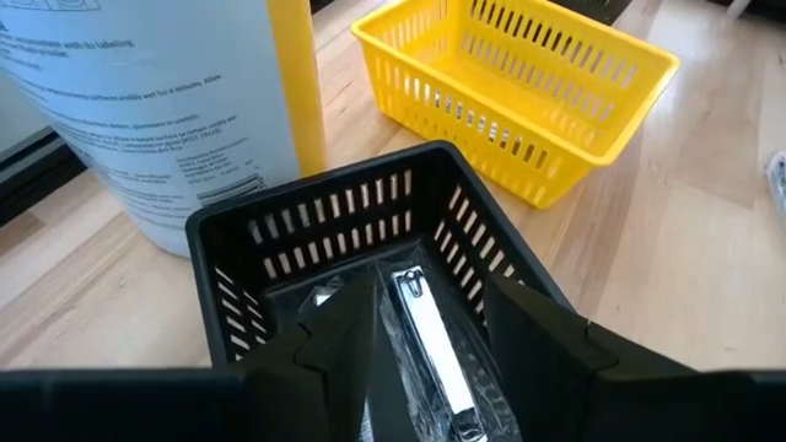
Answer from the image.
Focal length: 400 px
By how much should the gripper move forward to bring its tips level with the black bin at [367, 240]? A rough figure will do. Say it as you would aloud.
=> Nine centimetres.
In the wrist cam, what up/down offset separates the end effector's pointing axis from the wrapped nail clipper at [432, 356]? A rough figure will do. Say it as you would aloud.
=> Down: five centimetres.
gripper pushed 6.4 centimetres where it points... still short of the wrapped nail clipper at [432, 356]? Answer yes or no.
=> No.
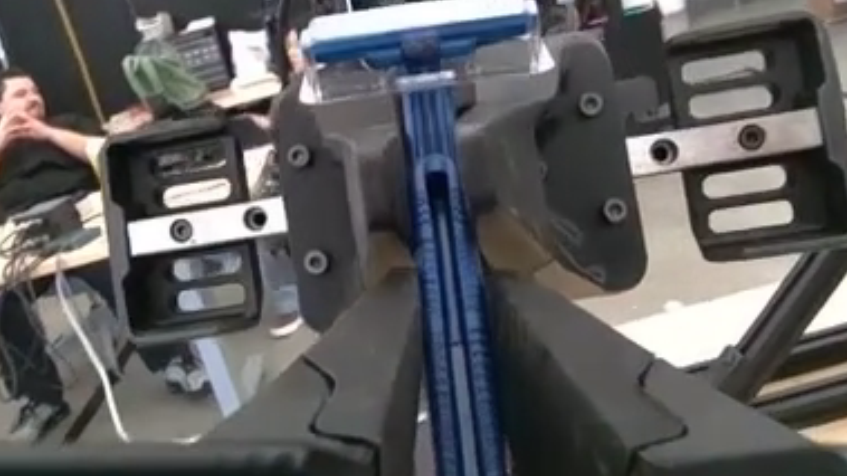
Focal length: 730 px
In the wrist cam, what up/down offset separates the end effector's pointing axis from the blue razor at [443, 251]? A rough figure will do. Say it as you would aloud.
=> Up: one centimetre.
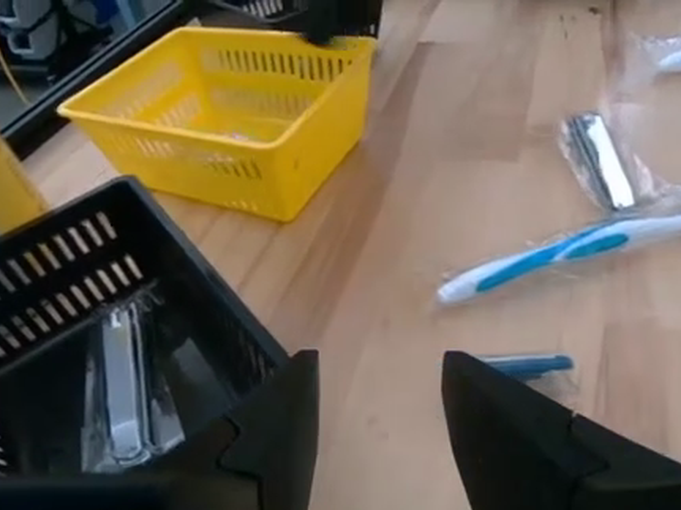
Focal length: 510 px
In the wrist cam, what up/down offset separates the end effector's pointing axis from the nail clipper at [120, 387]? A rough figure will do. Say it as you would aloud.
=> Down: five centimetres.
